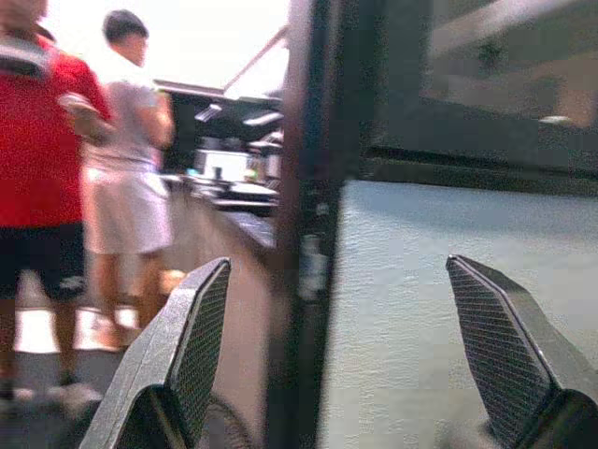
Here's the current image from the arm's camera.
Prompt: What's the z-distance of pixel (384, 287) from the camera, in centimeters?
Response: 41.0 centimeters

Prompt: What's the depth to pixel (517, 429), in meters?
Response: 0.075 meters

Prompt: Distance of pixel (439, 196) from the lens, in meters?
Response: 0.406 meters

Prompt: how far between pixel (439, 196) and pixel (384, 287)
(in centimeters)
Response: 11.5 centimeters

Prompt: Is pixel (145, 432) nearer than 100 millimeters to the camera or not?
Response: Yes

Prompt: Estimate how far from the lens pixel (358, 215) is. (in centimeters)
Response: 38.4 centimeters

